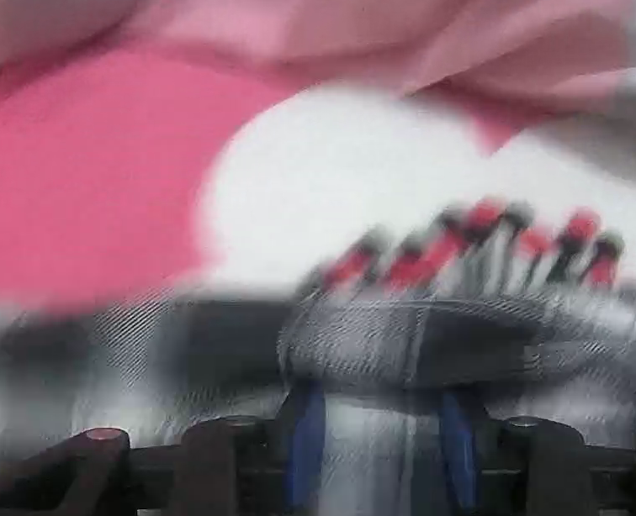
For this photo, is the spot at (45,84) or the spot at (528,303) closer to the camera?
A: the spot at (45,84)
B: the spot at (528,303)
Answer: B
Would you say the spot at (446,21) or the spot at (204,81) is farther from the camera?
A: the spot at (204,81)
B: the spot at (446,21)
Answer: A
Give the depth of the spot at (611,417) relative to the camera.
A: 17.7 inches
B: 4.3 inches
C: 8.7 inches
Answer: B
What depth does the camera see the spot at (452,358) at?
A: 4.6 inches
B: 2.4 inches
Answer: A
Work out how far the spot at (452,358) is from the spot at (446,21).
A: 5.2 inches
B: 8.3 inches
Answer: A
What's the z-distance of the spot at (463,434) from the camera?
A: 3.8 inches
B: 2.1 inches
Answer: A
